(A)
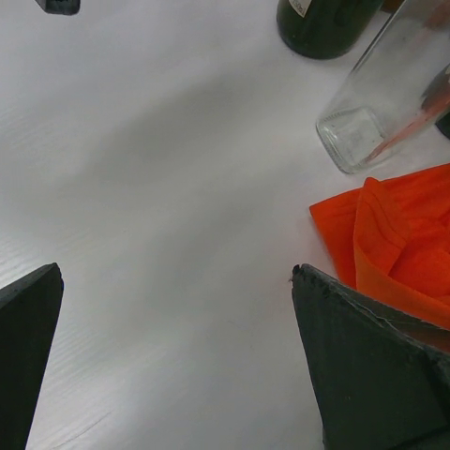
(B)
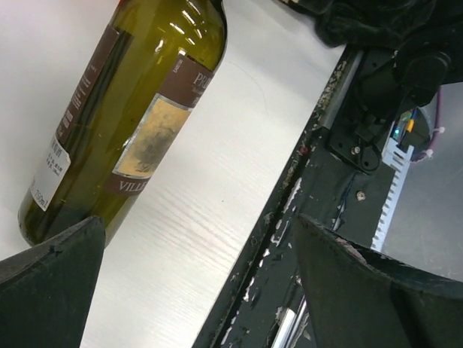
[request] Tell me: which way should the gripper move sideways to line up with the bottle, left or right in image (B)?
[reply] left
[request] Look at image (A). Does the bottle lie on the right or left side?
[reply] right
